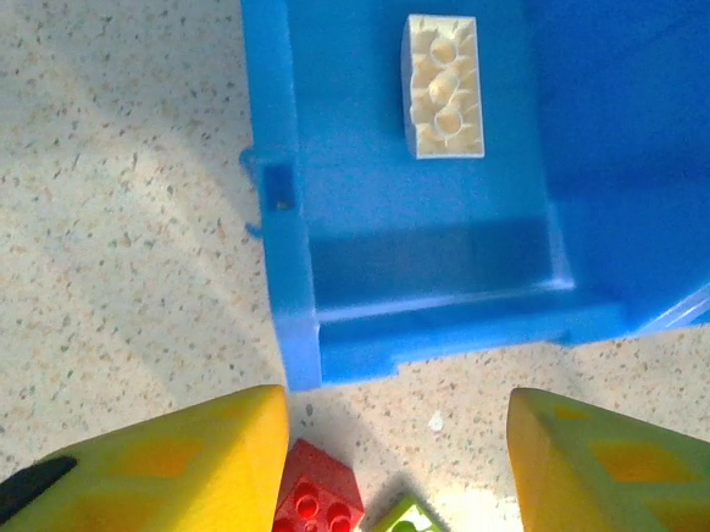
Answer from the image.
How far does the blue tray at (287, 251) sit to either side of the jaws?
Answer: 2.7 cm to the left.
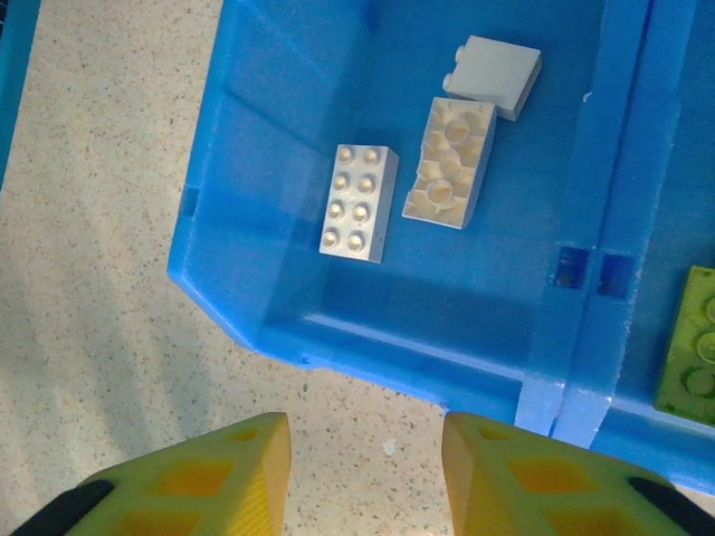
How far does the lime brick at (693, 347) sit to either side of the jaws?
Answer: 14.0 cm to the right.
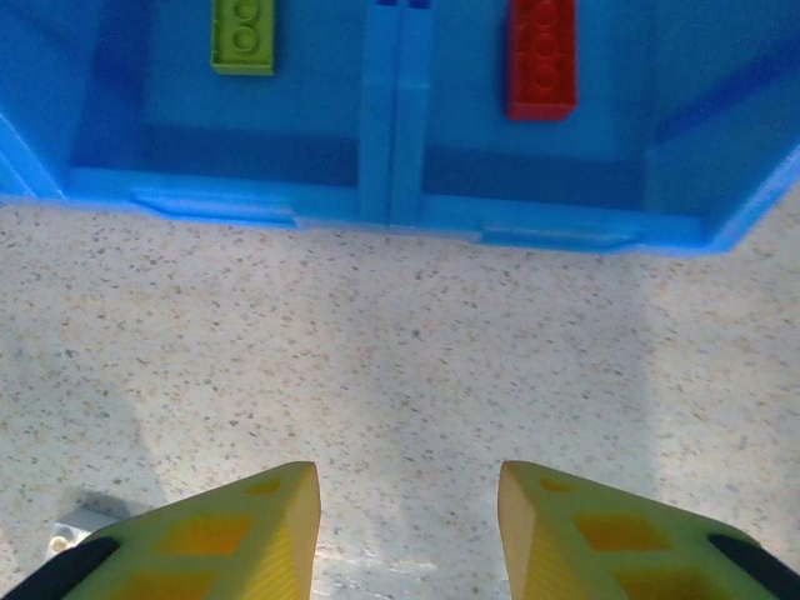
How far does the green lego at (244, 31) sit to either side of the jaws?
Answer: 8.5 cm to the left.
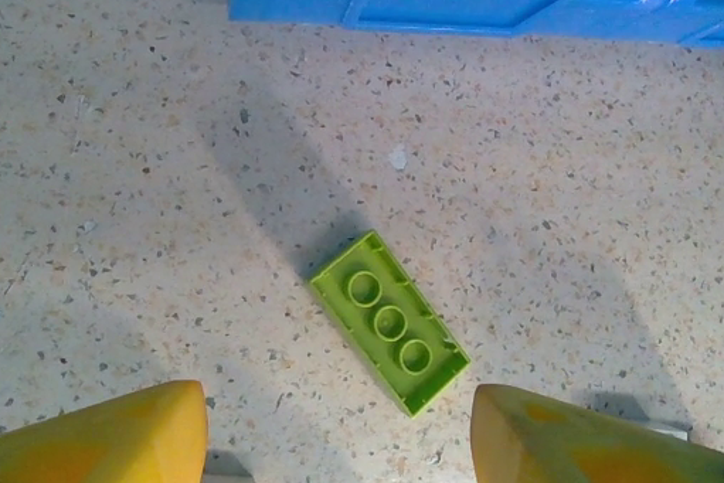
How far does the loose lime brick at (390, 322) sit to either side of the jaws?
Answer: 1.9 cm to the right.
